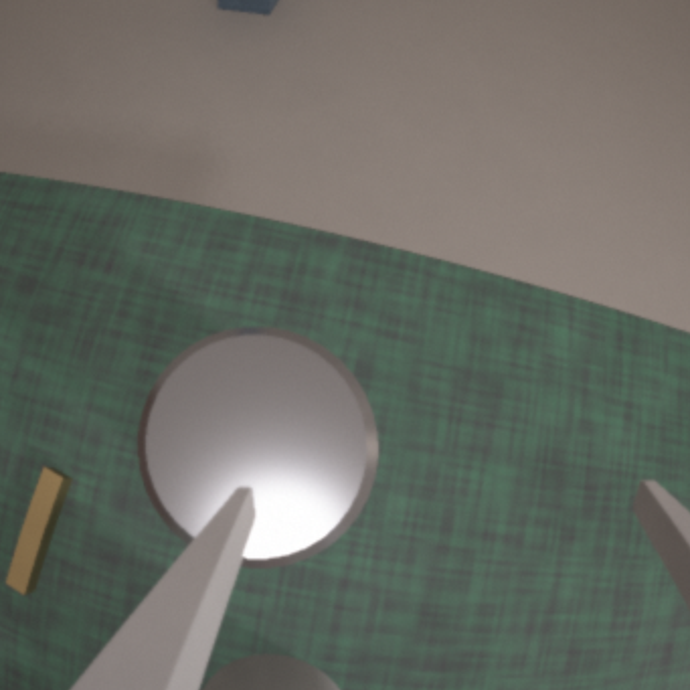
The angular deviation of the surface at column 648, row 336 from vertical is 90°.
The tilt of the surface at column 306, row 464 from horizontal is 0°.
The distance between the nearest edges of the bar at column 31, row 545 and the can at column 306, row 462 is 7.4 centimeters.
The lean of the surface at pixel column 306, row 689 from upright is 2°.
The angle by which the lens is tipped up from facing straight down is 17°.
